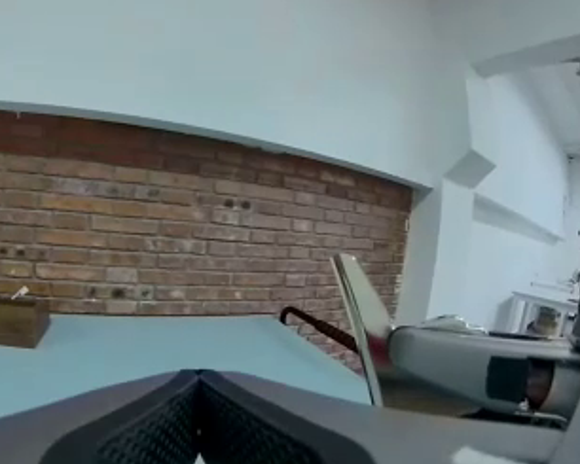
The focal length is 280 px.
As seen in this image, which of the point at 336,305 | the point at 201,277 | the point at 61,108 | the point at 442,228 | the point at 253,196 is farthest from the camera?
the point at 442,228

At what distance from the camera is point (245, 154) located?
1065 millimetres

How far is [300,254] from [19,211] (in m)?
1.08

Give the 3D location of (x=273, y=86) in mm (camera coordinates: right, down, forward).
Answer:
(-35, -515, 962)

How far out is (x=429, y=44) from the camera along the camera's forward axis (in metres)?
1.56

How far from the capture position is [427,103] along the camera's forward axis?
60.01 inches

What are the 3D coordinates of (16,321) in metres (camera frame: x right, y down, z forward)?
(-0.638, 0.229, 0.460)

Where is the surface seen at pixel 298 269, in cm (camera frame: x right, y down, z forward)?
(3.9, 16.3, 125.6)

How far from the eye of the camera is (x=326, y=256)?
1343 mm

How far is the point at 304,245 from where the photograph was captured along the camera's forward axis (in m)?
1.26

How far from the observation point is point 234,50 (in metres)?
0.86

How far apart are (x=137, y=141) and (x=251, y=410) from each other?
965 mm

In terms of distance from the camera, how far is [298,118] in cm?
103.0

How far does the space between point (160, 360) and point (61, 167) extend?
0.67 meters

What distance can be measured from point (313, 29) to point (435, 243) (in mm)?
1193

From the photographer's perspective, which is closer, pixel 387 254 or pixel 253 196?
pixel 253 196

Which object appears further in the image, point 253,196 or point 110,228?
point 253,196

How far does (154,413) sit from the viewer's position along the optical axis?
67 millimetres

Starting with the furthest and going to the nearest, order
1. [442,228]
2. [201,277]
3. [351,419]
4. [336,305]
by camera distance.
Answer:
[442,228]
[336,305]
[201,277]
[351,419]

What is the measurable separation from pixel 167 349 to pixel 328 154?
2.941 ft

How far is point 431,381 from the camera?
0.494 feet

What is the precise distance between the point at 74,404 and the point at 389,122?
148.7cm

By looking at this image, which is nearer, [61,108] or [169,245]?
[61,108]
